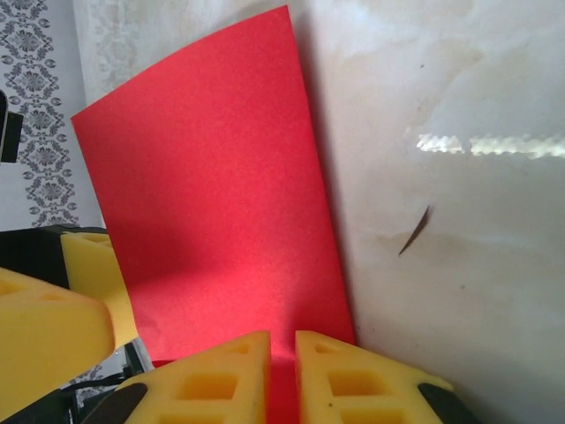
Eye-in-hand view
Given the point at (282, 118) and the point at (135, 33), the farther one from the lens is the point at (135, 33).
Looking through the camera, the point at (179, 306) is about 118 mm away.
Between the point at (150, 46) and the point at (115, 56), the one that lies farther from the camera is the point at (115, 56).
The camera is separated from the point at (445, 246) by 63 mm.
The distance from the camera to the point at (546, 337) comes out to 51 mm.
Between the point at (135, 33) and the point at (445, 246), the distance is 245 mm.
